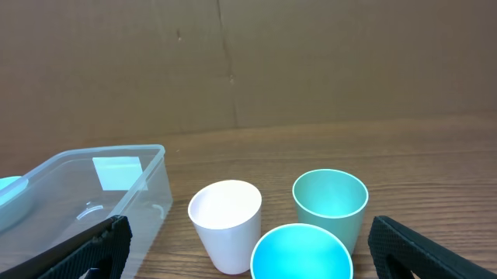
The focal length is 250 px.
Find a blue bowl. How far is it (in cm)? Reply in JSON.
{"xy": [299, 252], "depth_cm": 22.9}
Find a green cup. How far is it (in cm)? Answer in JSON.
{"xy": [330, 192], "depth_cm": 29.9}
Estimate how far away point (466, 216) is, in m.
0.31
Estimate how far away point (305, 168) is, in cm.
44.4
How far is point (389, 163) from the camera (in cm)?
42.7
